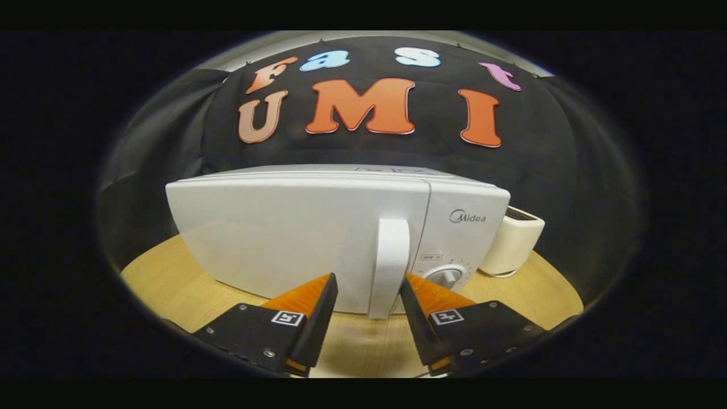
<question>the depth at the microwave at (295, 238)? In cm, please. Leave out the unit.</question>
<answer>15.1</answer>
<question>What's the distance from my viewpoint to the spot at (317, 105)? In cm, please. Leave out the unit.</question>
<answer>55.9</answer>
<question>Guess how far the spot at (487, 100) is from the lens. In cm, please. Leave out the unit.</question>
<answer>45.2</answer>
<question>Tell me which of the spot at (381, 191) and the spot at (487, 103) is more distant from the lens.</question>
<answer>spot at (487, 103)</answer>
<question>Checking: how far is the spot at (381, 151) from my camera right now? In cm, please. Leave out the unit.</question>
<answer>59.5</answer>
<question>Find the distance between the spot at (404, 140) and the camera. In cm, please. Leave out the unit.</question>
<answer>56.8</answer>
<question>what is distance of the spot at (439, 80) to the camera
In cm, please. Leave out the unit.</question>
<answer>46.2</answer>
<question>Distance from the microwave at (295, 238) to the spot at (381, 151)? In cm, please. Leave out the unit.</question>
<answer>52.4</answer>
